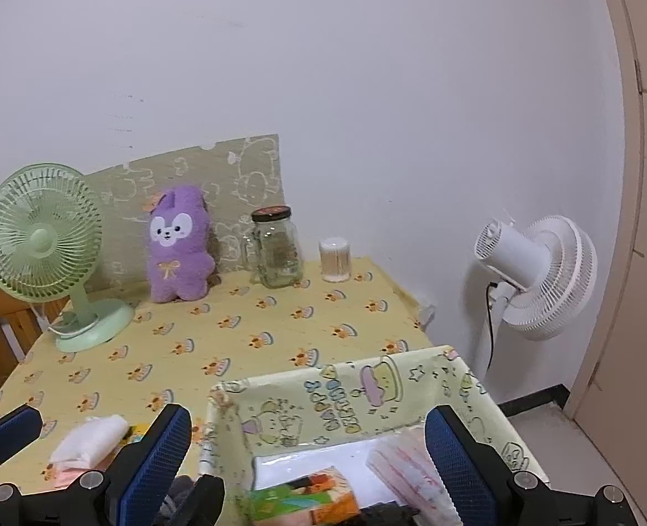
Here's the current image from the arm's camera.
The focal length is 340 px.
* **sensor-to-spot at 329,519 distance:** 178 millimeters
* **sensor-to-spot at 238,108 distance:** 623 millimeters
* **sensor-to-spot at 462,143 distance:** 712 millimeters
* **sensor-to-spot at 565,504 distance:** 55 millimeters
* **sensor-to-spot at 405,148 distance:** 701 millimeters
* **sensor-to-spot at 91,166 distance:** 595 millimeters
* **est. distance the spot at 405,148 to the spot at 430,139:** 65 millimeters
